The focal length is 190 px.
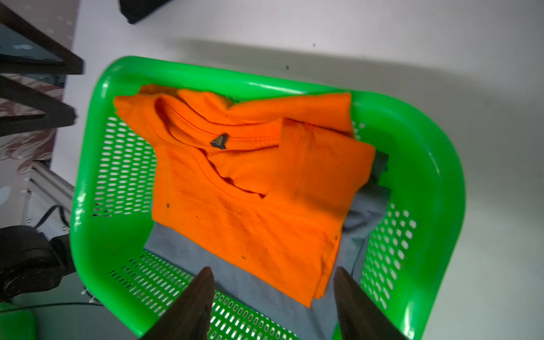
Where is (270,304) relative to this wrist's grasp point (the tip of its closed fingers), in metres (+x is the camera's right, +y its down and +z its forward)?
(-0.001, 0.090, 0.117)

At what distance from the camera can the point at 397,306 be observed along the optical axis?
0.452 ft

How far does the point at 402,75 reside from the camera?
20.3 cm

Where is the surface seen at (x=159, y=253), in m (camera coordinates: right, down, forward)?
(-0.154, 0.109, 0.263)

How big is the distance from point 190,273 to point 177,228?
0.06 m

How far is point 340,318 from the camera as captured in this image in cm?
8.6

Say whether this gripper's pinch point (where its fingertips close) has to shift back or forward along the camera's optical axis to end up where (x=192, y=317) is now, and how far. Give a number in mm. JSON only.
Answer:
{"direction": "back", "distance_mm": 24}

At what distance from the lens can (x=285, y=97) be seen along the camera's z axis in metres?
0.15

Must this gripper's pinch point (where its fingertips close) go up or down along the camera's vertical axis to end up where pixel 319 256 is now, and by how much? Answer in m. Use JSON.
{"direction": "down", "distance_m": 0.026}

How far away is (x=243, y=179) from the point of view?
0.19m

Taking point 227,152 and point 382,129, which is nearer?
point 382,129

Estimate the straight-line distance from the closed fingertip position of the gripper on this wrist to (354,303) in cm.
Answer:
3.9

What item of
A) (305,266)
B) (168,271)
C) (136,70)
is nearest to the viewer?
(305,266)

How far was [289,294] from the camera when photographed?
0.633ft

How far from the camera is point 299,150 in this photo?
0.15 m

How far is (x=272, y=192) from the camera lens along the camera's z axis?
16.1cm

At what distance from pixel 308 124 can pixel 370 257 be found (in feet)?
0.44

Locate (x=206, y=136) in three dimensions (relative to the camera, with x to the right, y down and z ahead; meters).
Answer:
(-0.064, -0.030, 0.189)

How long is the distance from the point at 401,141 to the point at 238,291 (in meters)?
0.23

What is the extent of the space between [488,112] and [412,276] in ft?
0.55

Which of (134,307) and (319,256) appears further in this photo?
(134,307)

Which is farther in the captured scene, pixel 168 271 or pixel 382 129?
pixel 168 271

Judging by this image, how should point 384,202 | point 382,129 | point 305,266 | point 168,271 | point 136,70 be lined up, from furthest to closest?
1. point 168,271
2. point 136,70
3. point 305,266
4. point 384,202
5. point 382,129

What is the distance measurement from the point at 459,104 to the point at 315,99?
0.16m

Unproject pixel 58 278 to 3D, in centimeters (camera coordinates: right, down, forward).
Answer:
(-32.5, 15.6, 29.1)

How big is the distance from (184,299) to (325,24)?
11.01 inches

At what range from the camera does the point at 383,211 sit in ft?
0.55
